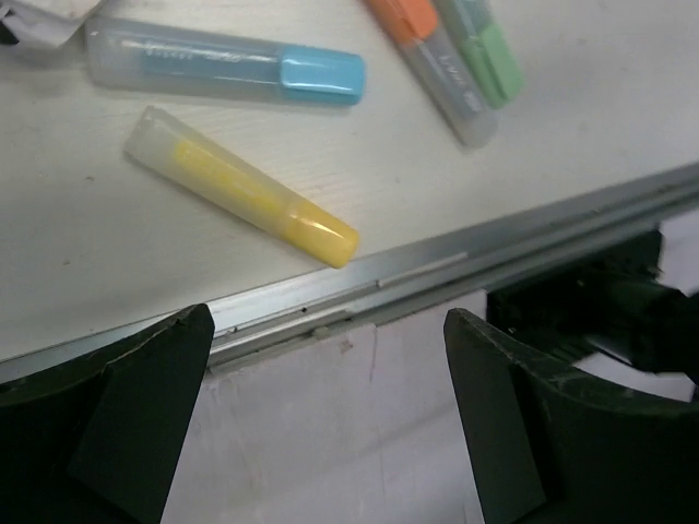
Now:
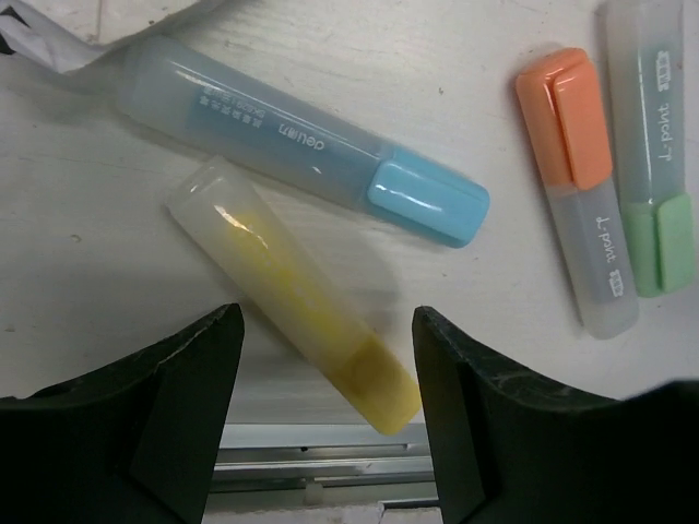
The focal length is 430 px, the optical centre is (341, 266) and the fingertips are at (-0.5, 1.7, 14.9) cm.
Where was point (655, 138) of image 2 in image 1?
out of view
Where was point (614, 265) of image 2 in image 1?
[465, 89]
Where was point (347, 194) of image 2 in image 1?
[267, 91]
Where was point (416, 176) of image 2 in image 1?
[308, 64]
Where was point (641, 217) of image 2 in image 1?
[472, 49]
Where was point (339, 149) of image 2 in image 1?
[248, 59]
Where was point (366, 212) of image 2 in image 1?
[284, 100]
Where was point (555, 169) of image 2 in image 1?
[400, 30]
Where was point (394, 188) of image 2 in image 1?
[297, 76]
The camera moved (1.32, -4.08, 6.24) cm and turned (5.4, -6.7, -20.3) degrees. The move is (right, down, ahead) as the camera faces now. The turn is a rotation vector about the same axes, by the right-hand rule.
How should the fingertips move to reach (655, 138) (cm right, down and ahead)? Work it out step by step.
In image 1: out of view, so can't triangulate
Depth ≈ 15.3 cm
Right of the camera ≈ 11.4 cm
Down from the camera ≈ -4.6 cm
From the fingertips = (right, down, depth) - fingertips = (11.4, -4.6, 15.3) - (-0.5, 1.7, 14.9) = (11.9, -6.3, 0.4) cm
Would the fingertips close on that exact spot? no
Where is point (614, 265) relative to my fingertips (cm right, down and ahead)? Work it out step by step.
In image 1: (465, 89)
Lens distortion: small
Corrected for the turn = (465, 89) rotated by (-5.4, 6.7, 20.3) degrees = (565, 190)
Disparity in y = 190 - 265 = -75 px
Pixels from centre = 190 - 266 = -76 px
Depth = (focal length * move down - pixels from centre * move ahead) / disparity = (430 * (-4.08) - (-76) * 6.24) / (-75) = (-1754.4 - (-474.24)) / (-75) = -1280.16 / (-75) = 17.1 cm
Right of the camera = (x - centre x) * depth / focal length = (614 - 341) * 17.1 / 430 = 10.9 cm
Down from the camera = (y - centre y) * depth / focal length = (265 - 266) * 17.1 / 430 = 0.0 cm
From the fingertips = (right, down, depth) - fingertips = (10.9, 0.0, 17.1) - (-0.5, 1.7, 14.9) = (11.4, -1.7, 2.2) cm
Would the fingertips close on that exact spot? no
